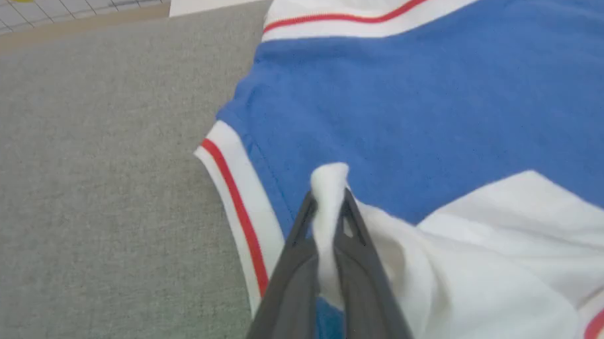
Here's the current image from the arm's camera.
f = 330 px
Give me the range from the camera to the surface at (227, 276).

~12.9 centimetres.

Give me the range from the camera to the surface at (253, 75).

~17.4 centimetres.

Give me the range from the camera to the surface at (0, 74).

~22.3 centimetres.

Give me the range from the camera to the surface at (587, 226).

~11.6 centimetres.

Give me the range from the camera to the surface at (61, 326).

~12.8 centimetres.

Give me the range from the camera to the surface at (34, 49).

~23.4 centimetres.

